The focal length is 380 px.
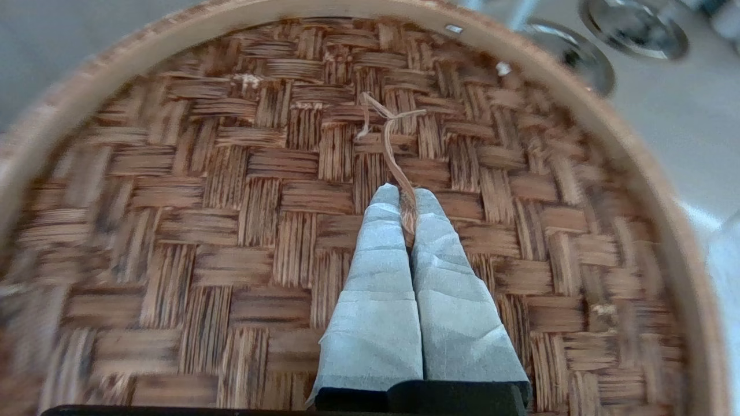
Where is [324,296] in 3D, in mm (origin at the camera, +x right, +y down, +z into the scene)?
(-17, 30, 138)

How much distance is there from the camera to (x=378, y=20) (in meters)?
0.215

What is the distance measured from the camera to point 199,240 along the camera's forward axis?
5.60 inches

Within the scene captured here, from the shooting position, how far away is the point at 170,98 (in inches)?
6.71

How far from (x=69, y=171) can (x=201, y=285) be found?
7.4 cm

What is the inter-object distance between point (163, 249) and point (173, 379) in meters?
0.047

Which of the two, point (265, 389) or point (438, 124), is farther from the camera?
point (438, 124)

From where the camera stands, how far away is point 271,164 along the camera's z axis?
0.523ft

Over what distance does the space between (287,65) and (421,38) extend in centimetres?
7.9

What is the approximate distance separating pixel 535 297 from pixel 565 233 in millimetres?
34

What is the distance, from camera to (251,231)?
5.76 inches

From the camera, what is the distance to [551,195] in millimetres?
169

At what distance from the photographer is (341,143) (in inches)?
6.59

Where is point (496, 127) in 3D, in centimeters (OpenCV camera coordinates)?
(6.2, -4.2, 18.3)

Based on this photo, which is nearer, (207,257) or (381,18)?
(207,257)

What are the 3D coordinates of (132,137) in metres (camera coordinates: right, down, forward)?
(-0.102, -0.033, 0.159)

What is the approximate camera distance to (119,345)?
12.4 cm

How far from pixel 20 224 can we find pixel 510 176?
0.649 ft

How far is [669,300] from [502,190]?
8.1cm

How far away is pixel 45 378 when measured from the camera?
0.118 meters

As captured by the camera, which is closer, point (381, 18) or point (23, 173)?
point (23, 173)
